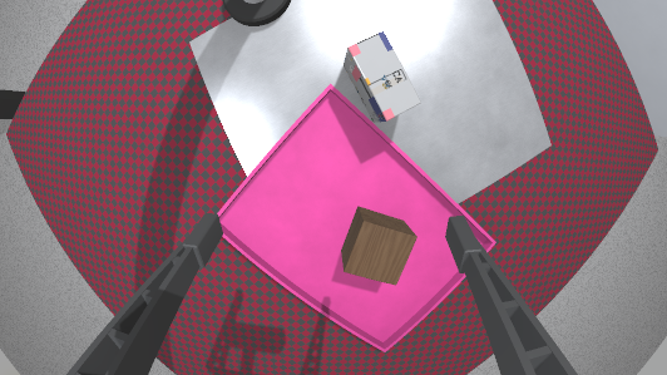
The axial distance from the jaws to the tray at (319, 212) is 214 mm.
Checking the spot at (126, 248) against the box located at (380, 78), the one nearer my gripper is the box located at (380, 78).
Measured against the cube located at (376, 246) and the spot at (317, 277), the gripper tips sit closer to the cube located at (376, 246).
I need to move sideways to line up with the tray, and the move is 36 mm to the left.
